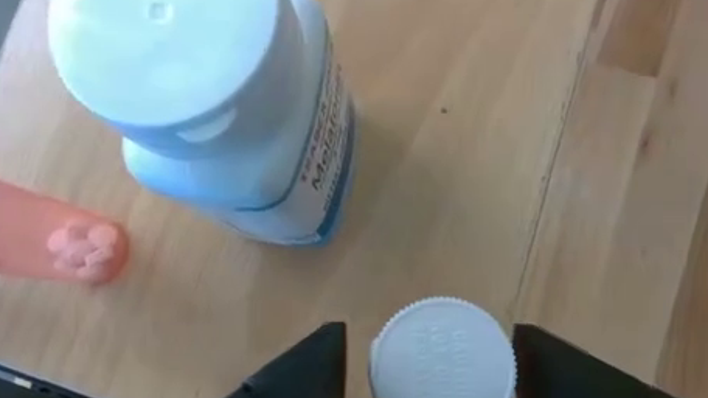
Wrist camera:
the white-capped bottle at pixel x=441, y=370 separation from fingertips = 2.1 cm
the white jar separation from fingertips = 6.4 cm
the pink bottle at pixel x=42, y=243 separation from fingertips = 10.7 cm
